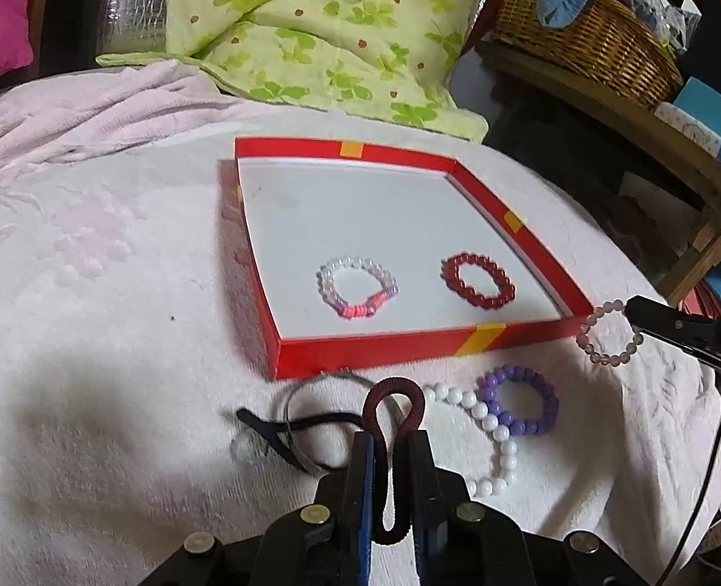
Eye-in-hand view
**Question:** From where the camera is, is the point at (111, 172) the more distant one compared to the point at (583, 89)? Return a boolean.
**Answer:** False

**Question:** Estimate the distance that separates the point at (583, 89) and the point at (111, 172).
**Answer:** 0.817 m

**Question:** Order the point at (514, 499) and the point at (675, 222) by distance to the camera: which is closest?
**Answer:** The point at (514, 499)

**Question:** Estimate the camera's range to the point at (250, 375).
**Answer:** 0.186 m

